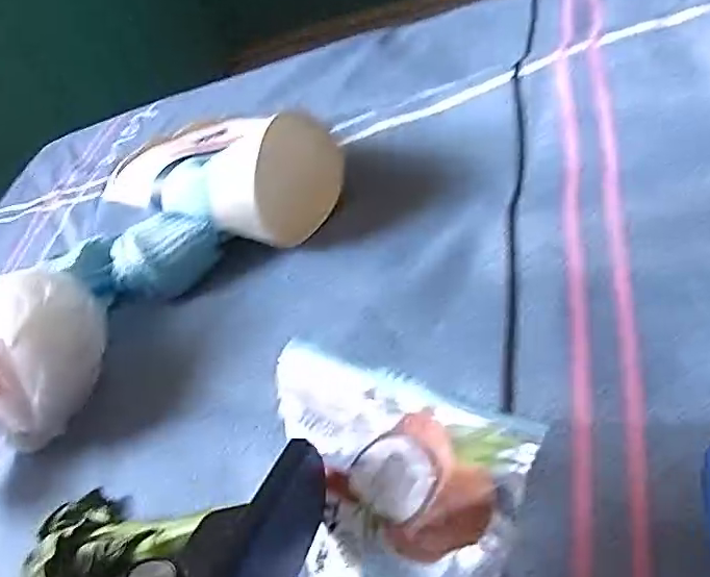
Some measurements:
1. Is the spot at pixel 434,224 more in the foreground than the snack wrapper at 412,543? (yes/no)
No
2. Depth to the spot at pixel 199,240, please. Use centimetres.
The z-distance from the camera to the spot at pixel 199,240 is 25.9 cm.
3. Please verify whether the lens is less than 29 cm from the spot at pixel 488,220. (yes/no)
Yes
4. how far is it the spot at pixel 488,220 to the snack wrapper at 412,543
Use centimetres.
The direct distance between the spot at pixel 488,220 and the snack wrapper at 412,543 works out to 14.4 cm.
